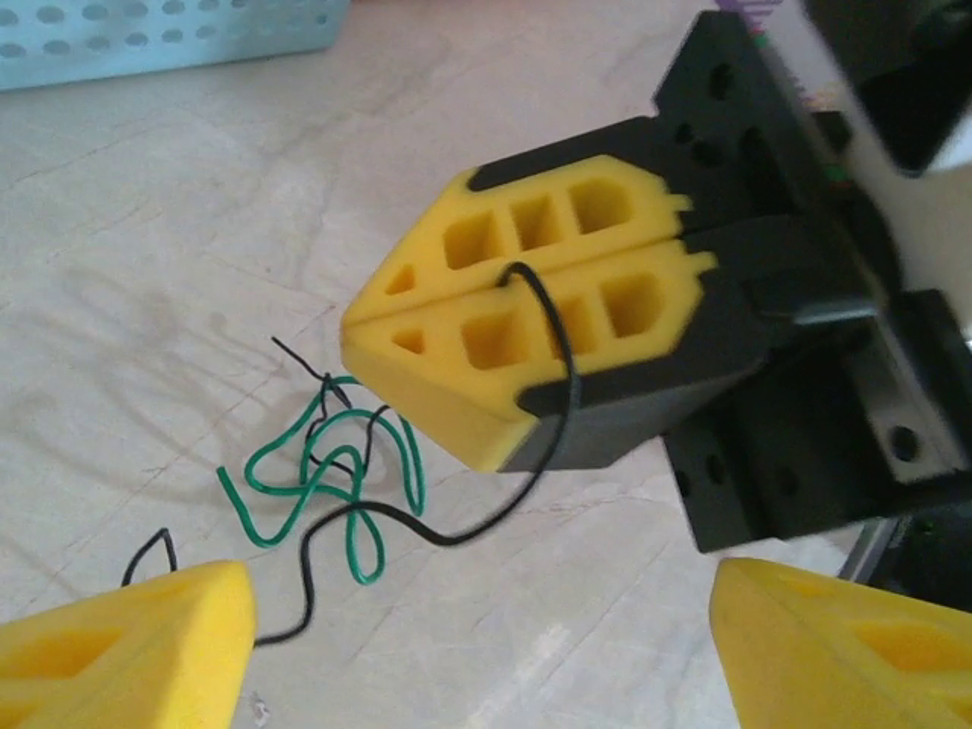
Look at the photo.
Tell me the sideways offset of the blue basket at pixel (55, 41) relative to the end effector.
Left 16.1 centimeters
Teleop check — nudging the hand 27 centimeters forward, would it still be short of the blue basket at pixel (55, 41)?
No
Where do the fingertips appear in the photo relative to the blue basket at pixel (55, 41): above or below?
Below
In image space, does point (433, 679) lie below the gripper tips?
Yes
